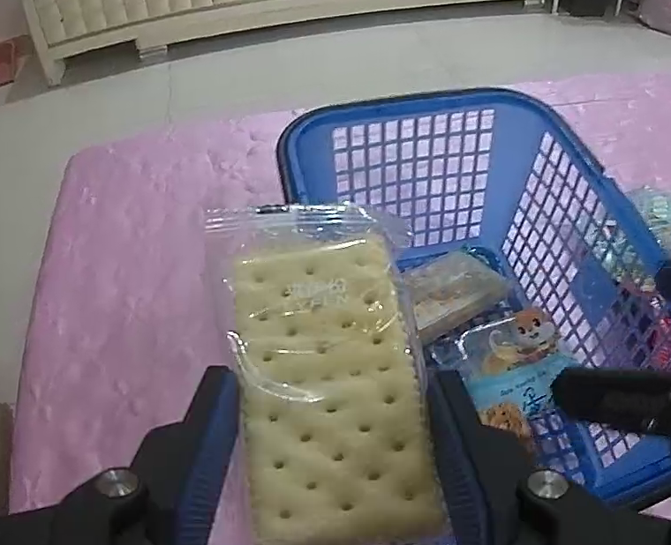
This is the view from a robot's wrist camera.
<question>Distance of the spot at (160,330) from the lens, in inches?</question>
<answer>It's 14.8 inches away.</answer>
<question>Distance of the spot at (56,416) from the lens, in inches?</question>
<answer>It's 13.0 inches away.</answer>
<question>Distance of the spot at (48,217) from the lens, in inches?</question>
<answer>It's 43.2 inches away.</answer>
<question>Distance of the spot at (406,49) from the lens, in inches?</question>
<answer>It's 57.5 inches away.</answer>
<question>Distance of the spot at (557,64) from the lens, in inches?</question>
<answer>It's 55.5 inches away.</answer>
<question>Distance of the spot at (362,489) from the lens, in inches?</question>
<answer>It's 4.2 inches away.</answer>
